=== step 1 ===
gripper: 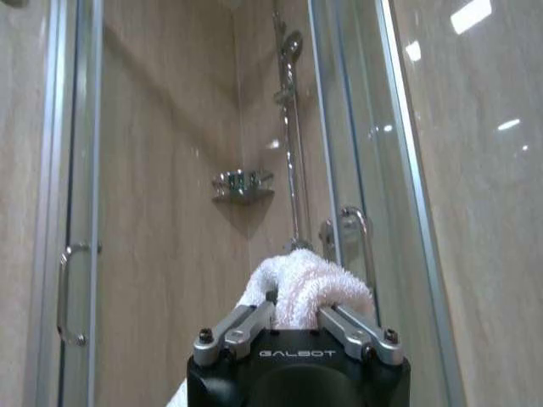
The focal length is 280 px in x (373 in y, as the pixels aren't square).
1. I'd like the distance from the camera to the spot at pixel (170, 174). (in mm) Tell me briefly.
Estimated at 1189mm.
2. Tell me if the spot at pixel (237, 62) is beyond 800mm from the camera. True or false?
True
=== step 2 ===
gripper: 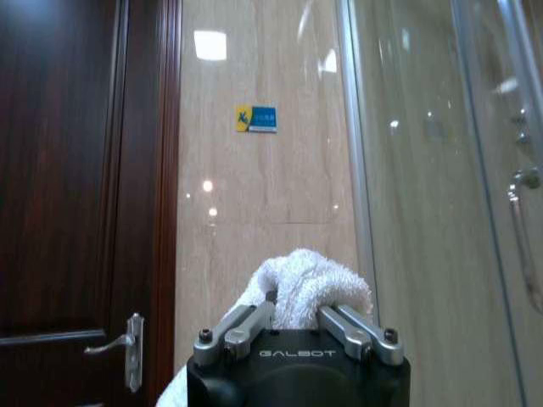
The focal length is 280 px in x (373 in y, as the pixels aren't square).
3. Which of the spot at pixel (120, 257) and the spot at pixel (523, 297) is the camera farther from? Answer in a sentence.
The spot at pixel (120, 257) sits farther back.
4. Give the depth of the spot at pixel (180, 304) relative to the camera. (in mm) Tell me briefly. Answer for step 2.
Estimated at 653mm.
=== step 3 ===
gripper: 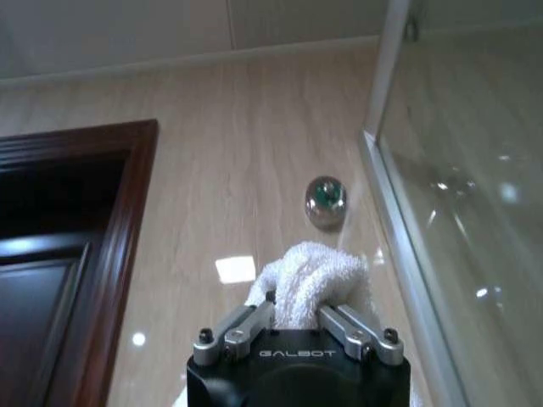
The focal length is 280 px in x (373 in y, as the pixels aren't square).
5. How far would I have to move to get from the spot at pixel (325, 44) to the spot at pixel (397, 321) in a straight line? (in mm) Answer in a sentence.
The distance is about 555mm.
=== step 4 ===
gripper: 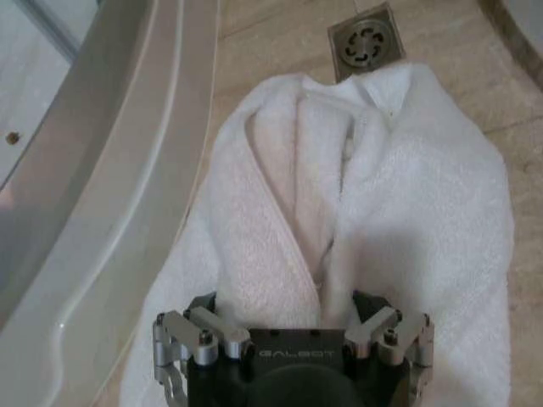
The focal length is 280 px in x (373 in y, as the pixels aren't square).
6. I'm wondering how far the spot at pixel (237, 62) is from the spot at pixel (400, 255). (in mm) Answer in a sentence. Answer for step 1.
It's about 1179mm.
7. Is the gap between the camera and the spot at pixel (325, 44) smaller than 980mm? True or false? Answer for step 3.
True
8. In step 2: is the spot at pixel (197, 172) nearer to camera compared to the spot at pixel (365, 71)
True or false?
True
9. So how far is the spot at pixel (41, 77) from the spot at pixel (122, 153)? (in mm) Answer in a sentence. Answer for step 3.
They're about 382mm apart.
